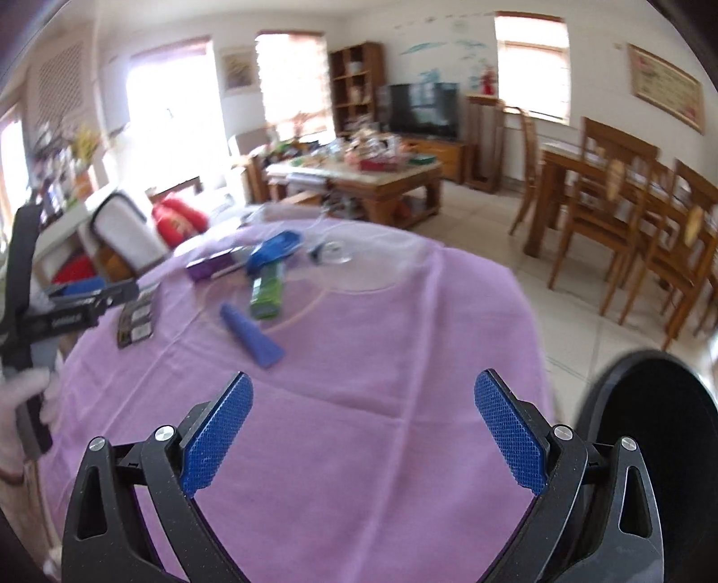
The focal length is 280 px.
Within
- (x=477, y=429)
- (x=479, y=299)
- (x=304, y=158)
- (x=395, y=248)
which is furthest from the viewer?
(x=304, y=158)

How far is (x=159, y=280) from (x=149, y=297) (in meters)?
0.06

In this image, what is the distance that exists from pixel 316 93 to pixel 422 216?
3.10 meters

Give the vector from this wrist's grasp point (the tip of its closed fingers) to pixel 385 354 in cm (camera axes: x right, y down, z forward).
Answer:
(2.0, 0.8, 9.1)

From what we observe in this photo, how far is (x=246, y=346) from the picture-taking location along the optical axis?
0.763 feet

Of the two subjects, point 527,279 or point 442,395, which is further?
point 527,279

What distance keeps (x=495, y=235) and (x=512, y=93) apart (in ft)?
7.08

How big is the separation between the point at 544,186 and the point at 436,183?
0.90 meters

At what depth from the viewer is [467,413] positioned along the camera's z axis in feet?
0.56

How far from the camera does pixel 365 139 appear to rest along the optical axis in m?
2.18

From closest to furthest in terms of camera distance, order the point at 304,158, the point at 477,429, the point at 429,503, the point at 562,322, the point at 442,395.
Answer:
the point at 429,503 → the point at 477,429 → the point at 442,395 → the point at 562,322 → the point at 304,158

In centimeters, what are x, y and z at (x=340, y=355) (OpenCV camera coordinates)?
(-1.5, 4.5, 22.3)

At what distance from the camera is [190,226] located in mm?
1099

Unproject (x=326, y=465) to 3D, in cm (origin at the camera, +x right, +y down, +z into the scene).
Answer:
(-2.1, 10.3, 15.1)

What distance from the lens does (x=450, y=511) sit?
118 mm

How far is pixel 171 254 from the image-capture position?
86.1 centimetres

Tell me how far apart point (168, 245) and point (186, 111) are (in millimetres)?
2837

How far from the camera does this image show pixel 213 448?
70 mm

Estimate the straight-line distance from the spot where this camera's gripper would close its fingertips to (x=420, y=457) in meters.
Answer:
0.07

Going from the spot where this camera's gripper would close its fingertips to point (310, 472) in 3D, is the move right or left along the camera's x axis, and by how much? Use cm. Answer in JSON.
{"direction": "left", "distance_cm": 3.1}

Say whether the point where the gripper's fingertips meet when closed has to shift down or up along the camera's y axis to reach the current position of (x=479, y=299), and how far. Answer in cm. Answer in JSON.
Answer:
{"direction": "up", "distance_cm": 3.7}

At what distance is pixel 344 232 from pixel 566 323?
4.669 feet

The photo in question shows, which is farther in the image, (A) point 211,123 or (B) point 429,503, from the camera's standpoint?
(A) point 211,123

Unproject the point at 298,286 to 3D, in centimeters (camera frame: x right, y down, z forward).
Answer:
(-6.7, -1.5, 30.1)

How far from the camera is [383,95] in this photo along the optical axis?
3168 mm

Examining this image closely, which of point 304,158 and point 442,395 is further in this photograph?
point 304,158

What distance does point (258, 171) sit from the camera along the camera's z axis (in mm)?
2652
